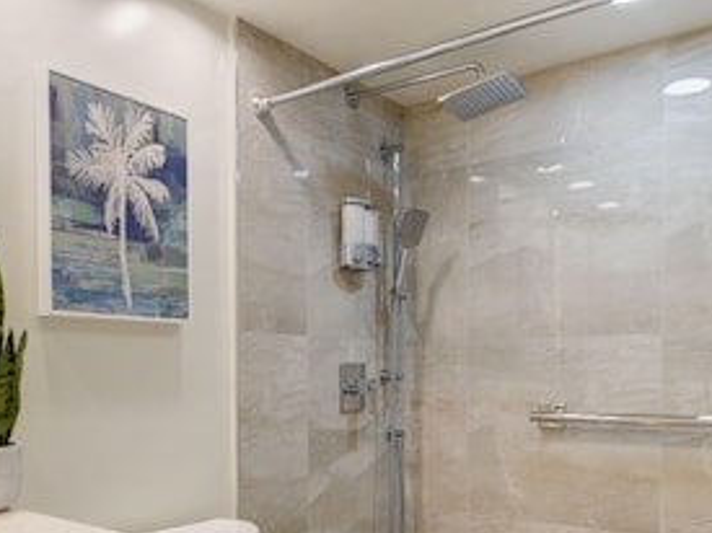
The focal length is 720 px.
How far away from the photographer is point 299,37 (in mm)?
2343

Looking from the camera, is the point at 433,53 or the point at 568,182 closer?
the point at 433,53

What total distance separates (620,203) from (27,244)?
1.84 metres

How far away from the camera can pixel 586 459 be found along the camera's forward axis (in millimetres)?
2436

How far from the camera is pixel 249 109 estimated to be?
85.4 inches

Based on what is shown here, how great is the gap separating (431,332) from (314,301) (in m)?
0.62

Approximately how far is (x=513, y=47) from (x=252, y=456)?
1.56 m

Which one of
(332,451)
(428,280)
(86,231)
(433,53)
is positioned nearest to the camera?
(86,231)

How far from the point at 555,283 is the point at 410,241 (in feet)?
1.74

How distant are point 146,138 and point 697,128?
1.67 meters

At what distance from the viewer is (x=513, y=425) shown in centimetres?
257

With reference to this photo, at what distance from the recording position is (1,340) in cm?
131

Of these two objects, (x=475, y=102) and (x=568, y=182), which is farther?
(x=568, y=182)

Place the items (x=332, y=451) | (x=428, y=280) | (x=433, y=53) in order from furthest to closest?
(x=428, y=280), (x=332, y=451), (x=433, y=53)

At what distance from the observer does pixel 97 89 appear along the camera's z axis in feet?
5.63

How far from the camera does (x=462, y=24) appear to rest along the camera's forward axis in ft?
7.73

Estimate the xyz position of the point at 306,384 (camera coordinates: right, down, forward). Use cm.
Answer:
(-16, 38, 227)

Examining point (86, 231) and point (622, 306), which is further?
point (622, 306)

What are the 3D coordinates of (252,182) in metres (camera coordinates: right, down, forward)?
(-0.31, -0.24, 2.14)

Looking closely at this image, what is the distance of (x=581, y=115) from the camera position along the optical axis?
2592 millimetres

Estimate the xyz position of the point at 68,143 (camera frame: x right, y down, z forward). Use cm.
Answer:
(-66, -28, 162)

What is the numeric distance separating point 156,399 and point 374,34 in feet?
4.34

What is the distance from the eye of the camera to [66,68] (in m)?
1.68
